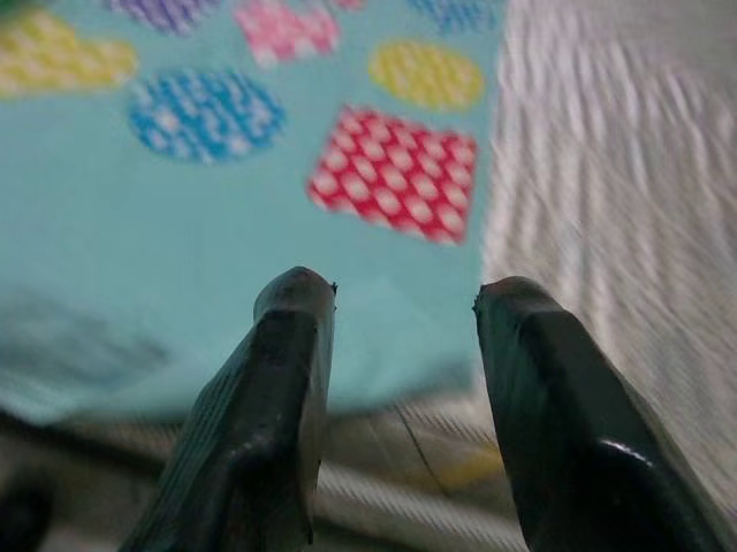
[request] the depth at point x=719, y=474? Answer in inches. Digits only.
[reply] 11.7
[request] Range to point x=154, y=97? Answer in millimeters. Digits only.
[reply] 417
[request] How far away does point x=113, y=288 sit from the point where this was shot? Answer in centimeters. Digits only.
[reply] 29.3
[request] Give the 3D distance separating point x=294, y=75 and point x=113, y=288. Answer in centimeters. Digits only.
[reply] 29.4
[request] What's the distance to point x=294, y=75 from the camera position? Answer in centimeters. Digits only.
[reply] 47.8
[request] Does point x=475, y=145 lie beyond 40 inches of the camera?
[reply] No.
